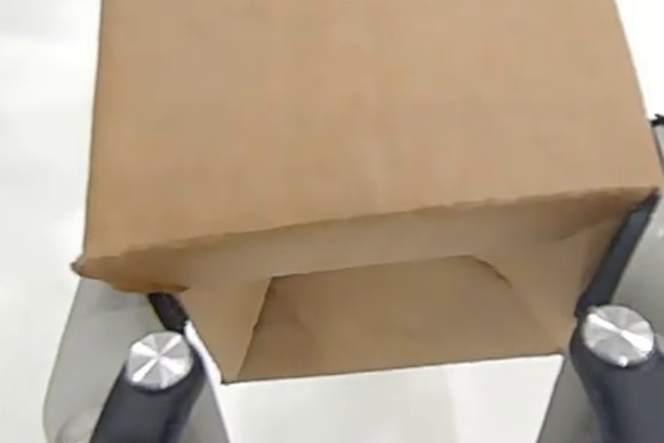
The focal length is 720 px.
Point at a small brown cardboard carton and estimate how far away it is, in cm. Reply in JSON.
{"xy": [370, 128], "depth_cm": 9.1}
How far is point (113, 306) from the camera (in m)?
0.097
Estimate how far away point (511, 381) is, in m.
0.320
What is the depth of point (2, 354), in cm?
33.1
